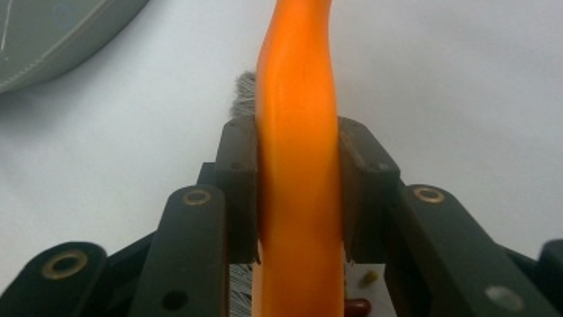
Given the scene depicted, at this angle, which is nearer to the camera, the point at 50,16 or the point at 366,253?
the point at 366,253

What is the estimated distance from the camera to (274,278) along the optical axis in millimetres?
84

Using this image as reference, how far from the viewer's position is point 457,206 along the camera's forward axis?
7.1cm

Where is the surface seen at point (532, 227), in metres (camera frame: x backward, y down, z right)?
(-0.117, 0.023, 0.084)

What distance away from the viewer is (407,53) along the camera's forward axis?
0.460ft

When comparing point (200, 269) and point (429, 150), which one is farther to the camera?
point (429, 150)

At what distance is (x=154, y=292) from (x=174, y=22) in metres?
0.16

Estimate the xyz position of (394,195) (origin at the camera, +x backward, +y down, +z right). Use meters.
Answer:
(-0.077, 0.008, 0.025)

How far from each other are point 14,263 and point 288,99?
192mm

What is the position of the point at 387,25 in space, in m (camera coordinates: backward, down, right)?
(-0.145, -0.057, 0.045)

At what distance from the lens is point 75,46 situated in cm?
17.1

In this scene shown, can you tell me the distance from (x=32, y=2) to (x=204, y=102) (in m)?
0.16

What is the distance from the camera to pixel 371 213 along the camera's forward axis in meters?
0.08

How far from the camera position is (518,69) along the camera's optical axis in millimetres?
128

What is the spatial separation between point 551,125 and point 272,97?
0.10 metres

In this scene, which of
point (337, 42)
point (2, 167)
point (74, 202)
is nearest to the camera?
point (337, 42)

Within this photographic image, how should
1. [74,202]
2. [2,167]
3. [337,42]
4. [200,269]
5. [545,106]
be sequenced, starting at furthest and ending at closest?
[2,167] > [74,202] > [337,42] > [545,106] > [200,269]

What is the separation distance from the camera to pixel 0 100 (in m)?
0.21

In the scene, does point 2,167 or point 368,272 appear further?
point 2,167

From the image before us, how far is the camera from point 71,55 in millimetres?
175

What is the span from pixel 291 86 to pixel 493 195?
0.292 ft

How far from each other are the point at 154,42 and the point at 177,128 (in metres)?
0.05

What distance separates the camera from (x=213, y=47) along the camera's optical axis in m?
0.17
